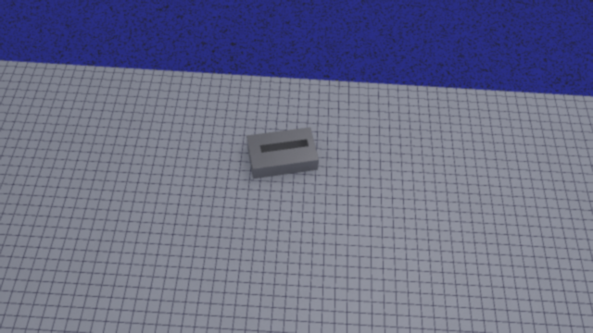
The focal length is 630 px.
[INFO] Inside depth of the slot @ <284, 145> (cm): 1.9
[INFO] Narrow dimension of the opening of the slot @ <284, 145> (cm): 1.5
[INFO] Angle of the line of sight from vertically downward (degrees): 34
